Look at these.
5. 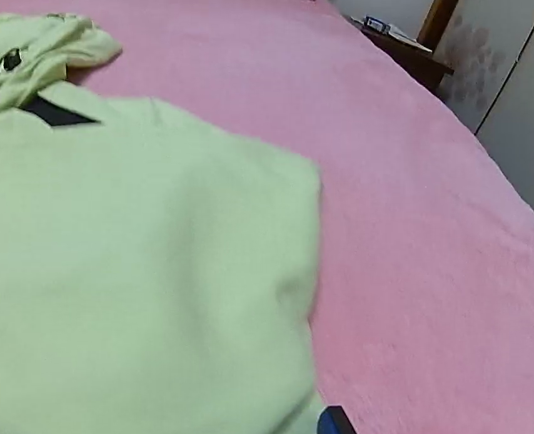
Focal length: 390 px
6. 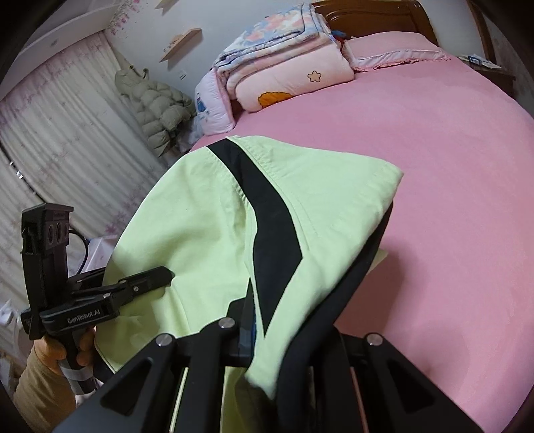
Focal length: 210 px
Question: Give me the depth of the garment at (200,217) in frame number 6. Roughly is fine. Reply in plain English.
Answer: Depth: 22 cm.

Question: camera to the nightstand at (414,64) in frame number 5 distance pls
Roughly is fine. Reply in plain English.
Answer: About 136 cm from the camera.

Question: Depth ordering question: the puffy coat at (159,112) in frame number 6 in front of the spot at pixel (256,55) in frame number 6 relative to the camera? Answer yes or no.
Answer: no

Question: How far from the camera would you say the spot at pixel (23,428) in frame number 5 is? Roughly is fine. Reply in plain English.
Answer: Depth: 8 cm.

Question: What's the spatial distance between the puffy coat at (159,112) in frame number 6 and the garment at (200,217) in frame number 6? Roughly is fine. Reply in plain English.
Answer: Somewhere around 151 cm.

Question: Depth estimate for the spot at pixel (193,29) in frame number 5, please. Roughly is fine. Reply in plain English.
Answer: It's about 52 cm away.

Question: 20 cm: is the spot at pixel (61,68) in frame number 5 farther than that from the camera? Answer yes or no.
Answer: yes

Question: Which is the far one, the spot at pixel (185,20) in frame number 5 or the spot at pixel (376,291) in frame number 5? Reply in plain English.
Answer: Looks like the spot at pixel (185,20) in frame number 5.

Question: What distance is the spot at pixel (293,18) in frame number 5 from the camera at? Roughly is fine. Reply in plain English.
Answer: Close to 80 cm.

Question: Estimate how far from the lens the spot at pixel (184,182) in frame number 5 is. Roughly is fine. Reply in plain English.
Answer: Roughly 19 cm.

